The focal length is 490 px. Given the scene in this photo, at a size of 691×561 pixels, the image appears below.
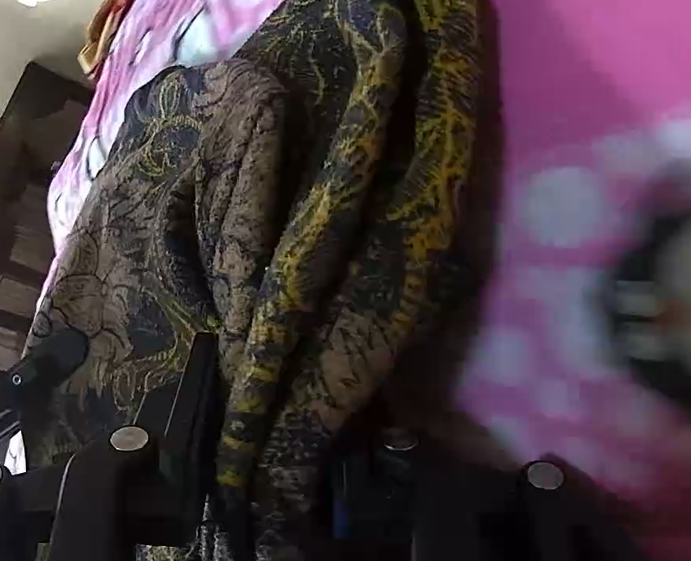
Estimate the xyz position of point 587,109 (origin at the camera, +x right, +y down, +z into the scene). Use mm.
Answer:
(44, -28, 74)

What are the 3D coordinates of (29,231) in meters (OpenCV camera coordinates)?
(-1.104, -0.150, 1.434)

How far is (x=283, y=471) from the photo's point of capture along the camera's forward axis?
0.285 feet

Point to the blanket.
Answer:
(659, 10)

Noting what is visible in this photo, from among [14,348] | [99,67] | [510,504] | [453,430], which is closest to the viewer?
[510,504]

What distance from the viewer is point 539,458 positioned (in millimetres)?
79

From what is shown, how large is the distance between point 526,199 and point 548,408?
3.8 cm

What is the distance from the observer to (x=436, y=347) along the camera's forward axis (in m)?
0.099

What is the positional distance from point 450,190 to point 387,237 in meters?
0.015

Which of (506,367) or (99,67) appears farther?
(99,67)

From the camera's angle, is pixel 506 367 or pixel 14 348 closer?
pixel 506 367

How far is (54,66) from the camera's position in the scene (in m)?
1.472

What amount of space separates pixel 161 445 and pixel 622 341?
3.15 inches

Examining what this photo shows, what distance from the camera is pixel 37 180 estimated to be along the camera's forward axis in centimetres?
149.1

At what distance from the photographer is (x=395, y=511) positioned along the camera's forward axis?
0.234ft

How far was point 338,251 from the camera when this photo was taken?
89 millimetres

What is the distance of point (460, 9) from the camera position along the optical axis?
0.282 feet

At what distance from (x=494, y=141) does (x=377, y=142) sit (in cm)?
2.4
